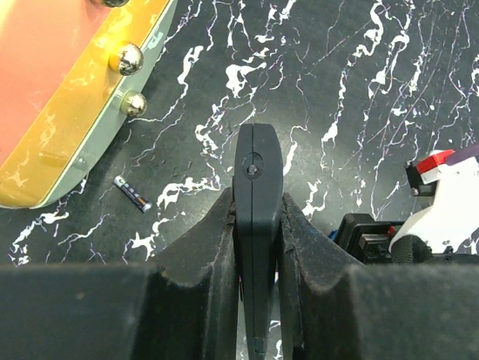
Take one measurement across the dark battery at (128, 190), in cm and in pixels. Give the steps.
Real span ~ 4.4 cm
Opposite edges: (115, 177), (148, 210)
Apparent span = sqrt((148 - 115)**2 + (210 - 177)**2) = 47 px
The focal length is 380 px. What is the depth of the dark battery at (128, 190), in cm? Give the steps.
Depth = focal length * real span / apparent span = 380 * 4.4 / 47 = 35.6 cm
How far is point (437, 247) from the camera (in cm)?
26.5
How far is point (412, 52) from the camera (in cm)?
50.4
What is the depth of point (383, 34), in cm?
49.9
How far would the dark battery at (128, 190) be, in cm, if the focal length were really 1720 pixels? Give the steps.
Depth = focal length * real span / apparent span = 1720 * 4.4 / 47 = 161.0 cm
